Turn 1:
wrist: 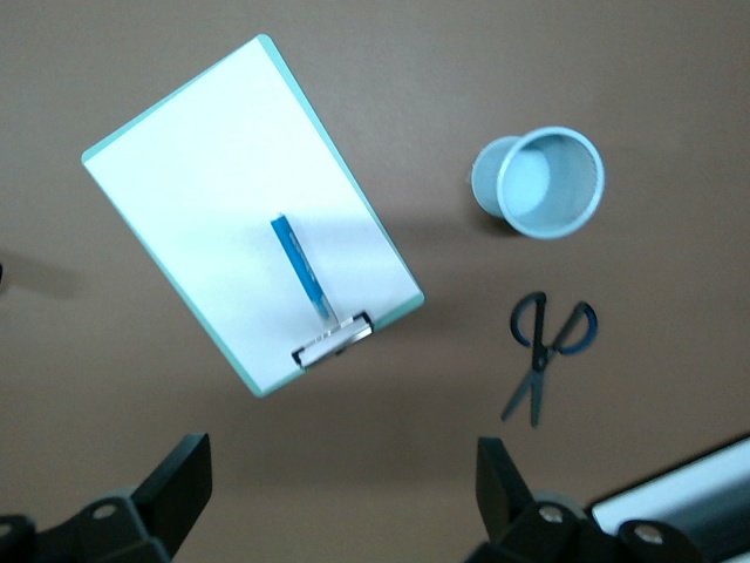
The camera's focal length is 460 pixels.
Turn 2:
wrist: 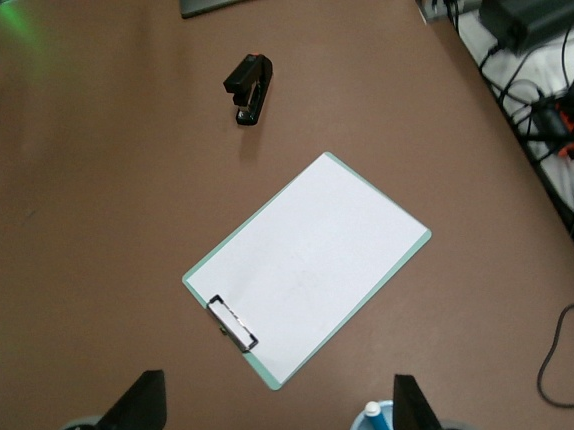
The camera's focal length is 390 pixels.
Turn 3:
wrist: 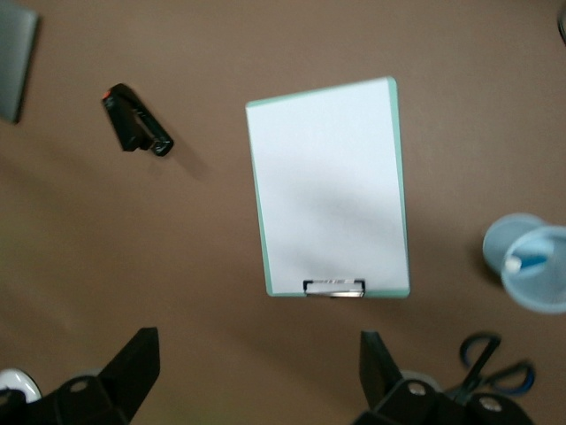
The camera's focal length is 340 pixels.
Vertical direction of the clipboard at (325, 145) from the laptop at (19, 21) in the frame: down
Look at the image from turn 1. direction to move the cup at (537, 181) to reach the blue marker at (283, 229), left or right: left
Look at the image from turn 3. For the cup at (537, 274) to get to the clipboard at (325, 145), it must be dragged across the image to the left.
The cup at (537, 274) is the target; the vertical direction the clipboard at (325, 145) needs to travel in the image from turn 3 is down.
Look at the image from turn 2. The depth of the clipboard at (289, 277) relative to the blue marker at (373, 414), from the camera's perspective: farther.
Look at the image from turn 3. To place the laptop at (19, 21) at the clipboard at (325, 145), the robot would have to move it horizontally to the right in the image.
